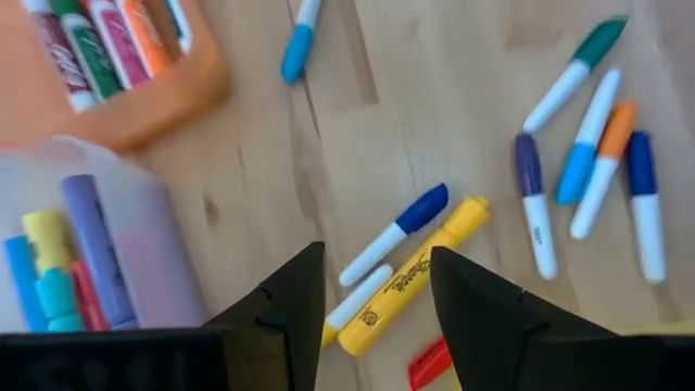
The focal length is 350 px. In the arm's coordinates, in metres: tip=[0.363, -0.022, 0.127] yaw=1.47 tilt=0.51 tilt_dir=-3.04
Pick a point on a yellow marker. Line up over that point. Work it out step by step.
Yellow marker: at (418, 275)
Going straight down, the gripper lands at: (387, 256)
Error right in the picture ~ 0.018 m
Error up in the picture ~ -0.011 m
Picture right, in the arm's axes = (cos(yaw), sin(yaw)) = (cos(1.47), sin(1.47)) = (0.101, 0.995)
Picture up, in the arm's axes = (-sin(yaw), cos(yaw)) = (-0.995, 0.101)
Move = error right * picture right + error up * picture up = 0.018 * (0.101, 0.995) + (-0.011) * (-0.995, 0.101) = (0.013, 0.017) m
Goal = tip + move = (0.363, -0.022) + (0.013, 0.017) = (0.376, -0.005) m
Distance to move = sqrt(0.013**2 + 0.017**2) = 0.021 m
Already lined up (within 0.02 m)? 0.021 >= 0.02, so no
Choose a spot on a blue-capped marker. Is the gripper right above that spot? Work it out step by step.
Blue-capped marker: at (394, 232)
Going straight down, the gripper lands at: (387, 256)
Error right in the picture ~ 0.005 m
Error up in the picture ~ 0.015 m
Picture right, in the arm's axes = (cos(yaw), sin(yaw)) = (cos(1.47), sin(1.47)) = (0.101, 0.995)
Picture up, in the arm's axes = (-sin(yaw), cos(yaw)) = (-0.995, 0.101)
Move = error right * picture right + error up * picture up = 0.005 * (0.101, 0.995) + 0.015 * (-0.995, 0.101) = (-0.014, 0.006) m
Goal = tip + move = (0.363, -0.022) + (-0.014, 0.006) = (0.349, -0.016) m
Distance to move = sqrt((-0.014)**2 + 0.006**2) = 0.015 m
Lined up (within 0.02 m)? 0.015 < 0.02, so yes
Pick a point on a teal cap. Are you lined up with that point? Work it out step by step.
Teal cap: at (598, 43)
Going straight down, the gripper lands at: (387, 256)
Error right in the picture ~ 0.131 m
Error up in the picture ~ 0.127 m
Picture right, in the arm's axes = (cos(yaw), sin(yaw)) = (cos(1.47), sin(1.47)) = (0.101, 0.995)
Picture up, in the arm's axes = (-sin(yaw), cos(yaw)) = (-0.995, 0.101)
Move = error right * picture right + error up * picture up = 0.131 * (0.101, 0.995) + 0.127 * (-0.995, 0.101) = (-0.113, 0.143) m
Goal = tip + move = (0.363, -0.022) + (-0.113, 0.143) = (0.250, 0.121) m
Distance to move = sqrt((-0.113)**2 + 0.143**2) = 0.182 m
Lined up (within 0.02 m)? 0.182 >= 0.02, so no
